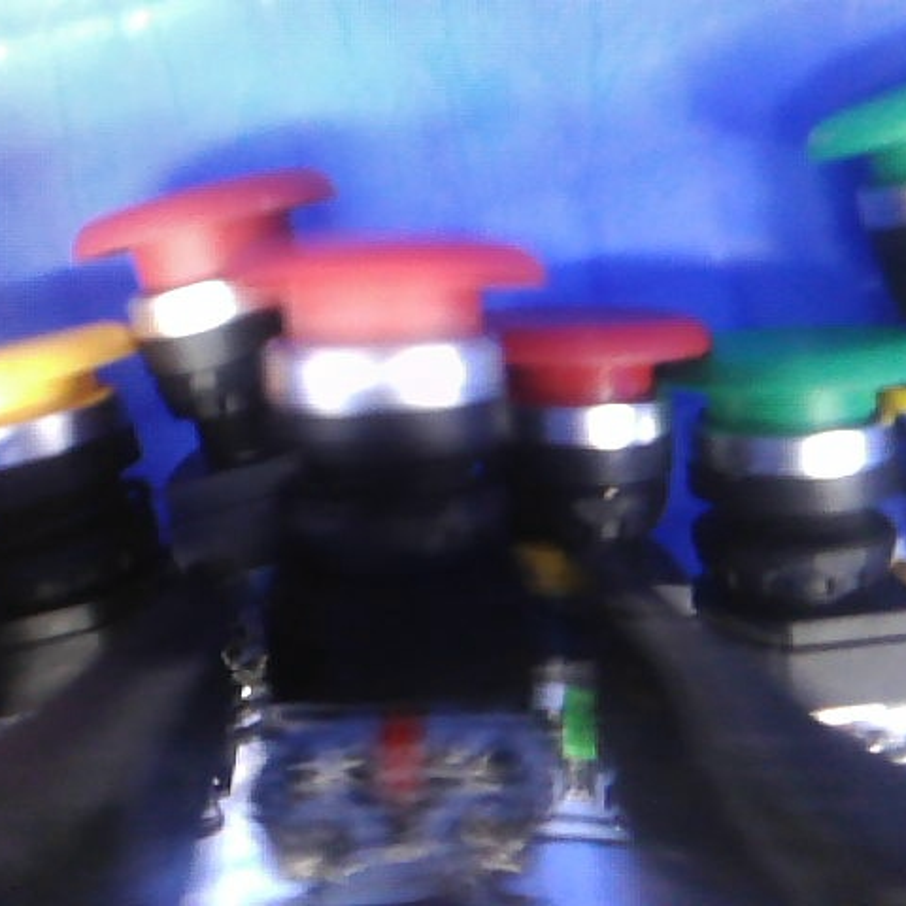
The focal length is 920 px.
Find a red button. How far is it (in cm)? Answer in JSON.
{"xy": [184, 236], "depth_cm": 12.4}
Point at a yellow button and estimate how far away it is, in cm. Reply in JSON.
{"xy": [29, 378], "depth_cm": 12.3}
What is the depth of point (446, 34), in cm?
15.2
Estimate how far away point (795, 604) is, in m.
0.136
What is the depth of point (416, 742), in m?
0.108
